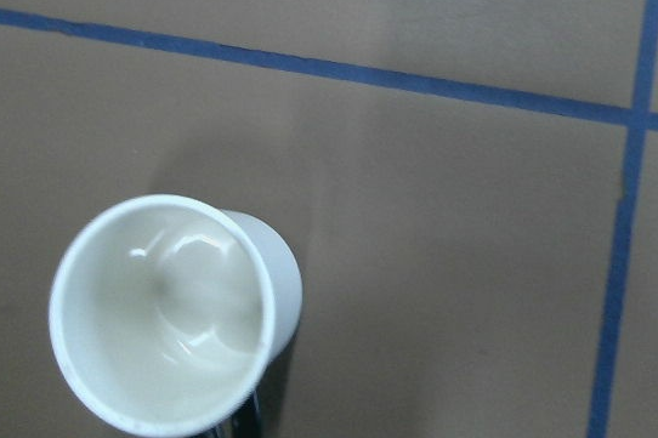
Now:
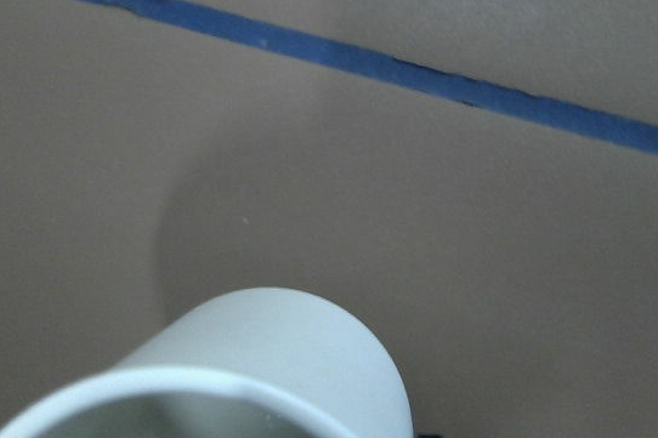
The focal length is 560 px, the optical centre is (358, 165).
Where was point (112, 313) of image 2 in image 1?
[20, 180]
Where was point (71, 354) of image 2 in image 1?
out of view
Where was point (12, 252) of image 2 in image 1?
out of view
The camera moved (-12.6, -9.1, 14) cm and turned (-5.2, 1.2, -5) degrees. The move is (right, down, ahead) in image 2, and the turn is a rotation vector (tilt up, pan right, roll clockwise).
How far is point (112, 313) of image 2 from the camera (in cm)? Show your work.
Same point in image 1: (20, 180)
Lens distortion: small
Corrected for the turn = (20, 180) rotated by (5.2, -1.2, 5) degrees = (5, 98)
Shift in y = 98 - 313 = -215 px
Pixels from centre = 98 - 165 = -67 px
Depth = (focal length * move down - pixels from centre * move ahead) / shift = (560 * (-9.1) - (-67) * 14) / (-215) = (-5096 - (-938)) / (-215) = -4158 / (-215) = 19.3 cm
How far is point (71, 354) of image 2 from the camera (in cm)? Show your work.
Same point in image 1: out of view, so can't triangulate
Depth: about 19.5 cm
